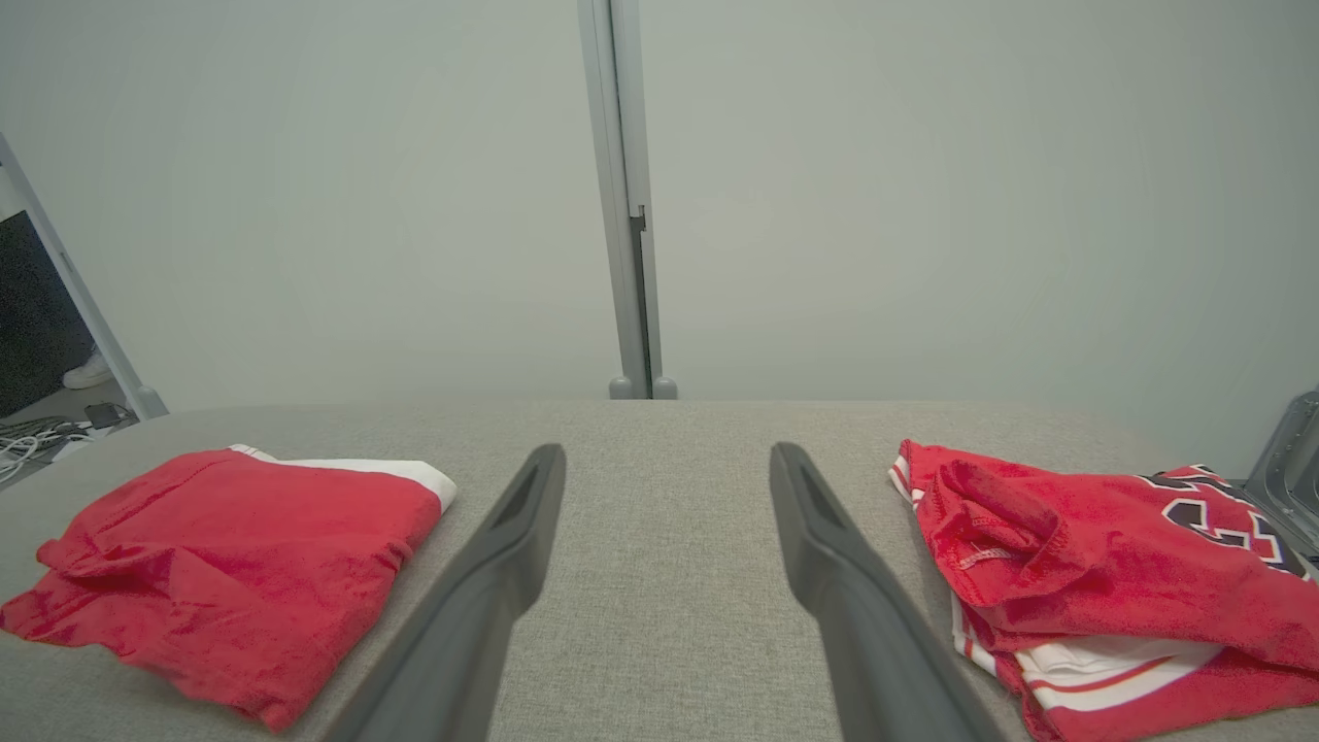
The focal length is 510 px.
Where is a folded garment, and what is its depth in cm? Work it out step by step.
Position in the image: (227, 557)
Edge pixels: (93, 502), (381, 609)
Size in the image = sqrt((381 - 93)^2 + (609 - 502)^2) = 307 px
Real size: about 16.1 cm
Distance from the camera = focal length * real size / size in the image = 510 * 16.1 / 307 = 26.7 cm
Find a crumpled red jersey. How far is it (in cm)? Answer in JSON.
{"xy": [1082, 557], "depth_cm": 21.1}
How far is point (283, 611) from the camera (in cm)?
23.4
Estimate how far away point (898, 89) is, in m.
0.602
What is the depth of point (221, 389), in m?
0.981
